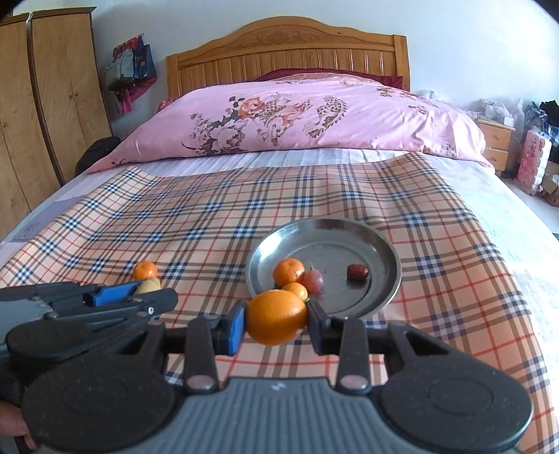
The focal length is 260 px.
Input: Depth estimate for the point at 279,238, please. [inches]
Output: roughly 16.2 in
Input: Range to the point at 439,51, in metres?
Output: roughly 1.331 m
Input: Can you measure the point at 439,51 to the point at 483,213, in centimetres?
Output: roughly 186.6 cm
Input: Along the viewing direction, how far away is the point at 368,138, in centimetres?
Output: roughly 80.9 cm
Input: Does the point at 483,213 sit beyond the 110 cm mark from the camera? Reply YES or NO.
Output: NO
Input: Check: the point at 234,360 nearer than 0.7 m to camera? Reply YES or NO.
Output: YES
